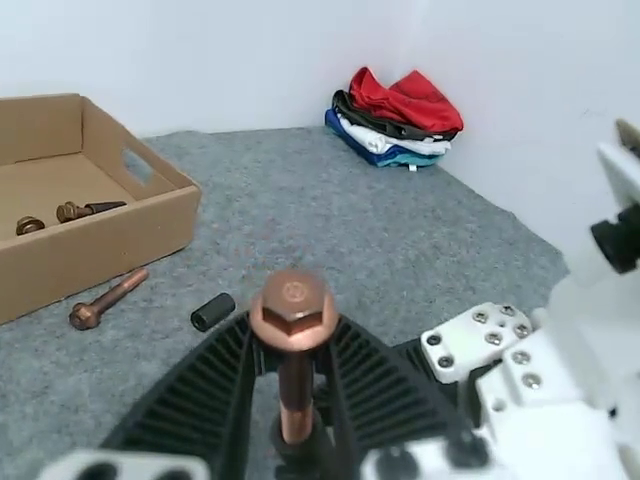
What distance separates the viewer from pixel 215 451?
8.1cm

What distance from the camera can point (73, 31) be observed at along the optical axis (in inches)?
17.44

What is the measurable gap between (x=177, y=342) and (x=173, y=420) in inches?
10.59

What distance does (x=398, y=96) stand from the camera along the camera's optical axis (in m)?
0.722

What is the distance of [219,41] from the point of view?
1.806 ft

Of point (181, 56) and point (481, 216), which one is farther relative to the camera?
point (481, 216)

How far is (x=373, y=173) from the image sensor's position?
0.680 meters

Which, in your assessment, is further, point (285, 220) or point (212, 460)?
point (285, 220)

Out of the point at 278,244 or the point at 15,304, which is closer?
the point at 15,304

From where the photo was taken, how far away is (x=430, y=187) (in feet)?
2.314

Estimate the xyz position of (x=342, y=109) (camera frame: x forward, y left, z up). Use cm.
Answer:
(70.9, -3.8, 20.5)

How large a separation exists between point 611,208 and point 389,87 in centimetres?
40.3

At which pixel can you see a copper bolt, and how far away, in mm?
(291, 300), 114 mm

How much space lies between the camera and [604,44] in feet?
1.870

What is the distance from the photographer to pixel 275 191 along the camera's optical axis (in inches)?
21.73

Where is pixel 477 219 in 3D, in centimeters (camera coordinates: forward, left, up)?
(66.7, -23.5, 3.1)

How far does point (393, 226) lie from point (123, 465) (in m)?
0.524

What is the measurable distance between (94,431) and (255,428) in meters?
0.099
